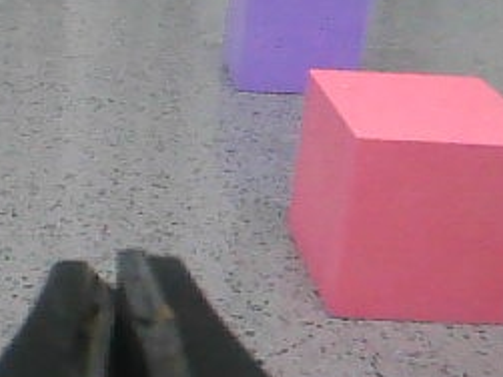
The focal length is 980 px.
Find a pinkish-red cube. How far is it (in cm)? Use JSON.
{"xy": [423, 175], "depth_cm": 28.7}
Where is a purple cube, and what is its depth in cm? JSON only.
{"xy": [299, 5], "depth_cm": 48.0}
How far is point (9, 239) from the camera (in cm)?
33.7
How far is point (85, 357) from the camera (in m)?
0.09
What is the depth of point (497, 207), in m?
0.29
